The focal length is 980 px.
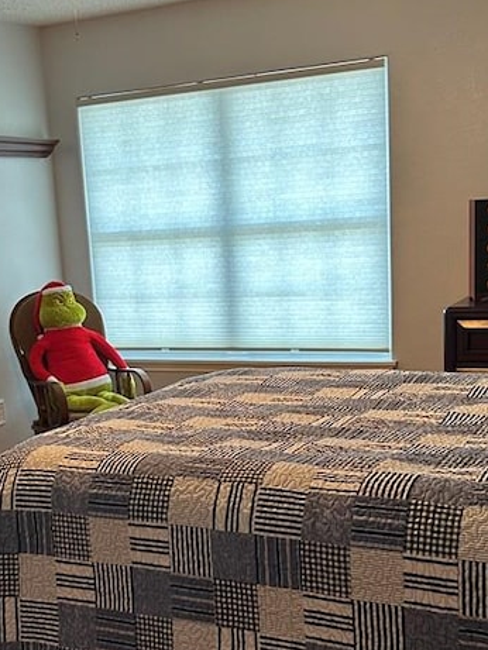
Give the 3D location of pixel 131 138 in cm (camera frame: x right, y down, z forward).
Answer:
(-61, -100, 534)

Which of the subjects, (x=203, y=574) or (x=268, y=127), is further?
(x=268, y=127)

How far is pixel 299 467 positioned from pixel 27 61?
4047 millimetres

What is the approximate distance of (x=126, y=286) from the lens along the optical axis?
217 inches

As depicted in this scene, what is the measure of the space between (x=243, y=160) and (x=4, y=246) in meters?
1.33

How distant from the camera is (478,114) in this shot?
4617 mm

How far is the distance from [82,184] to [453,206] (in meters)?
2.05

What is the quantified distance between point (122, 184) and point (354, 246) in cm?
135

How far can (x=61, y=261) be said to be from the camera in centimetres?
564

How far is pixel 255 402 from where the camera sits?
8.57ft

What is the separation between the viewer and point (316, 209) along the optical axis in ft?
16.5

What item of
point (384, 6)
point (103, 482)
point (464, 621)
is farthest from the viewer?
point (384, 6)

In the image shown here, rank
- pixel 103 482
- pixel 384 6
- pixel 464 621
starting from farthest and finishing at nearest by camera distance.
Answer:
1. pixel 384 6
2. pixel 103 482
3. pixel 464 621

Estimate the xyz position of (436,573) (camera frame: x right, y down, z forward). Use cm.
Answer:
(33, 43, 168)

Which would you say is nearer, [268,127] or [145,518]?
[145,518]

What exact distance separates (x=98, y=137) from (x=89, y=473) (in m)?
3.69

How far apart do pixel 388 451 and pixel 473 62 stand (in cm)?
304

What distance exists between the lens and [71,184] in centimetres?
556

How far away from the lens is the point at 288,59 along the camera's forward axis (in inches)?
194

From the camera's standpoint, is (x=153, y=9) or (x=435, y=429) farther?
(x=153, y=9)

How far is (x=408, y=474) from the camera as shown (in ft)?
5.99

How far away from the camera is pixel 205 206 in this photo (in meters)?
5.23

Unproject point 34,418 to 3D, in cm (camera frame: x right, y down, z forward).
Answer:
(-117, 52, 540)
